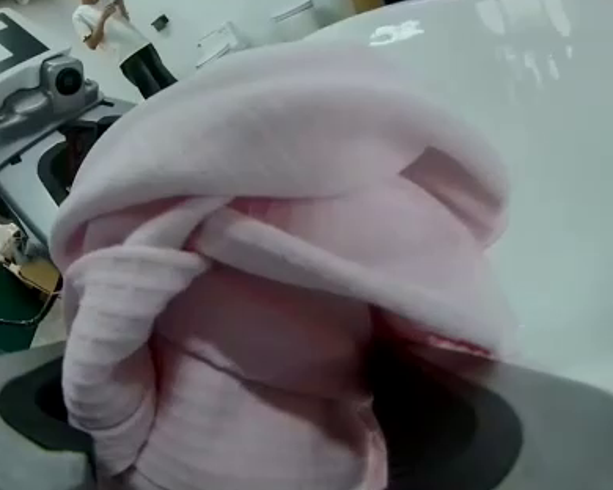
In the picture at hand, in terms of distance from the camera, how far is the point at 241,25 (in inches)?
73.88

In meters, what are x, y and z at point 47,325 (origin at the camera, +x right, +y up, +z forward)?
(-1.782, -0.653, 1.032)

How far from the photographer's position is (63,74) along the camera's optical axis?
81 mm

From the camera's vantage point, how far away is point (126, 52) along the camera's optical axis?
118.1cm

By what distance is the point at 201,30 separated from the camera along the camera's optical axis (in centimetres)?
186.9

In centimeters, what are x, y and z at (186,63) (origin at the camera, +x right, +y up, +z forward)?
(-136.3, 225.8, 218.6)

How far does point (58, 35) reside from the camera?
3.939ft

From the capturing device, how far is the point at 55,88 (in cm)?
8.0

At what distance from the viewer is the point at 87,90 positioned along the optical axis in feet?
0.327

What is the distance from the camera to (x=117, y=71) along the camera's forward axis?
2.065m

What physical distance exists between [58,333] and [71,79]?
1.830m

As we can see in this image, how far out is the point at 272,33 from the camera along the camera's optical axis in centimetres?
197.5

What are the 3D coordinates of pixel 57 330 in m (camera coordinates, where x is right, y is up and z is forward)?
(-1.602, -0.638, 1.000)
